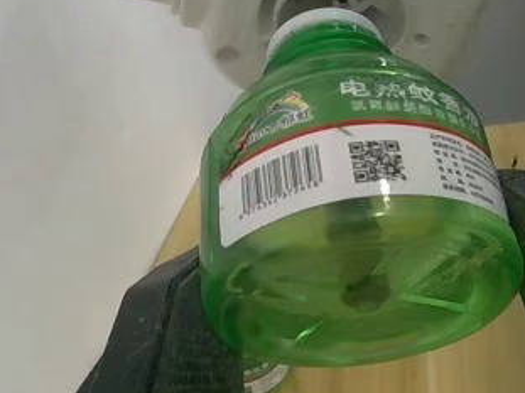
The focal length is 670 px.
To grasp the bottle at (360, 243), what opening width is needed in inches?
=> ~1.5 inches
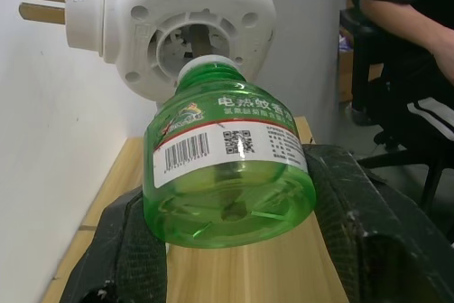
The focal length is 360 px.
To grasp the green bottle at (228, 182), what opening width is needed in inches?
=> ~1.5 inches
